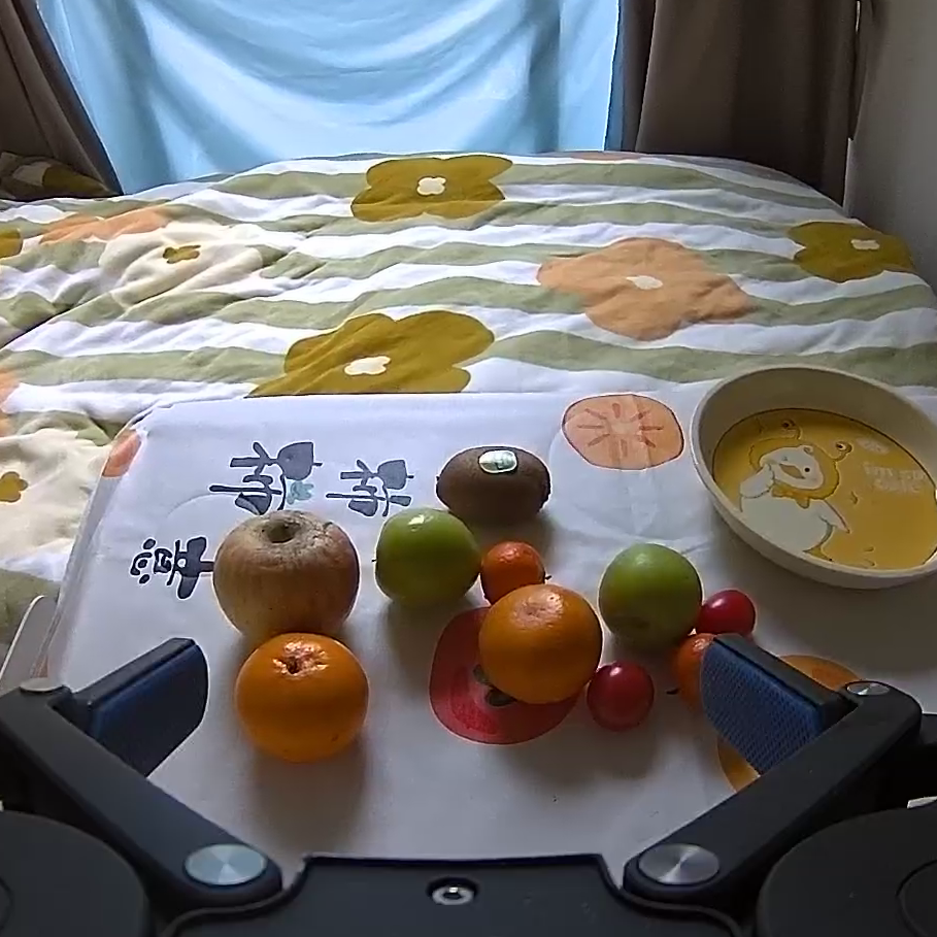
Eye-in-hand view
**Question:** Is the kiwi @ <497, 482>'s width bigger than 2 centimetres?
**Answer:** yep

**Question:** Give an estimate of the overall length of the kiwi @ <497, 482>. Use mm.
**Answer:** I'd guess 65 millimetres.

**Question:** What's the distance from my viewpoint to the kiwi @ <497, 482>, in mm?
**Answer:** I'd say 430 millimetres.

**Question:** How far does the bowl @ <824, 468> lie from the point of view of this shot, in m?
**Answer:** The camera is 0.46 metres from the bowl @ <824, 468>.

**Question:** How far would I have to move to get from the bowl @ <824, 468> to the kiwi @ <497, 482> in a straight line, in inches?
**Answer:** Roughly 9 inches.

